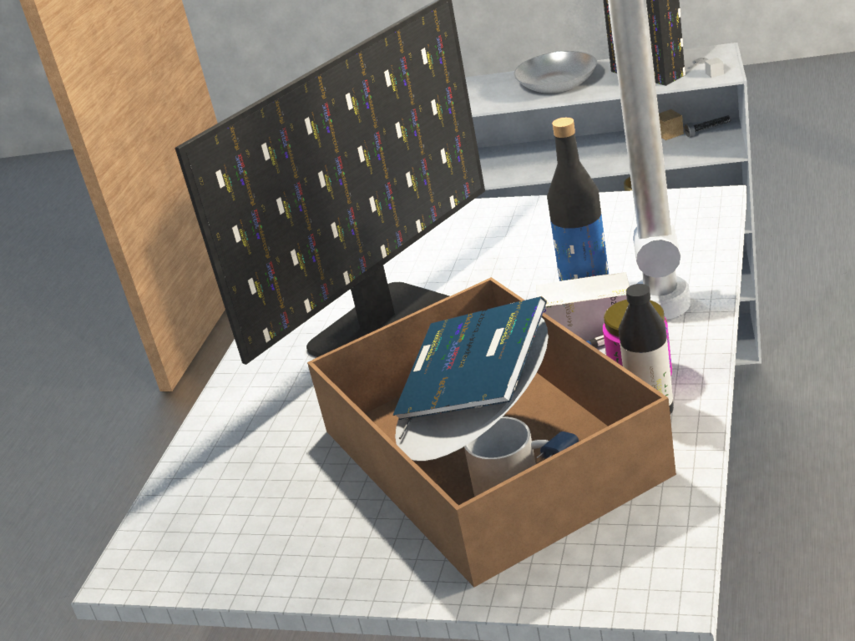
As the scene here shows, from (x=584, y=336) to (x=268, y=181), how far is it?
51.1 centimetres

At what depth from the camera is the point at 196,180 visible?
65.26 inches

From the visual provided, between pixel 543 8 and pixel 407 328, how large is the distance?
2.715m

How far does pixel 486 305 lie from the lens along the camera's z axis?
6.126ft

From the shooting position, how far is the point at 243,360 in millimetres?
1800

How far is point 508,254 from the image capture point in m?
2.146

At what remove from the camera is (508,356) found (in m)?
1.583

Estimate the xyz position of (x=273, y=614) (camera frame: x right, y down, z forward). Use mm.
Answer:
(-183, 350, 1534)

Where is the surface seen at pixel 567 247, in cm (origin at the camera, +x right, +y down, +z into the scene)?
(20.5, -10.7, 189.5)

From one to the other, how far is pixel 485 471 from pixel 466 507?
136 mm

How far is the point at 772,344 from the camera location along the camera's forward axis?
2972 millimetres

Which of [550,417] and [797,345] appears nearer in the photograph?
[550,417]

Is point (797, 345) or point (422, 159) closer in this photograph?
point (422, 159)

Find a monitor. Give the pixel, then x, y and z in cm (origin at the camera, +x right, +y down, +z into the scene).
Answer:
[336,184], at (-13.0, -19.5, 185.1)

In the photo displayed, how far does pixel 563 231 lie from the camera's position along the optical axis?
1.883m

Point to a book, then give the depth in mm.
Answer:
[471,360], 1641 mm

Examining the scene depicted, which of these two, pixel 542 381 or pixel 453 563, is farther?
pixel 542 381

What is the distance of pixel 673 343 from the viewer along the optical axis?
1.847 metres

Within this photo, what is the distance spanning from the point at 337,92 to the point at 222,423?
50.6cm
